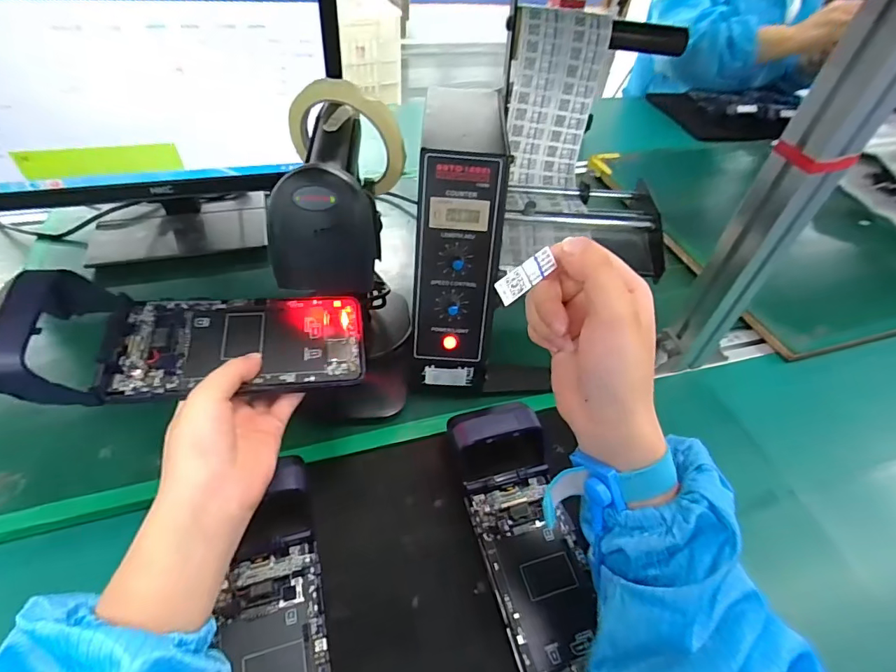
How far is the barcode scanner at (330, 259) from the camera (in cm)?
40.4
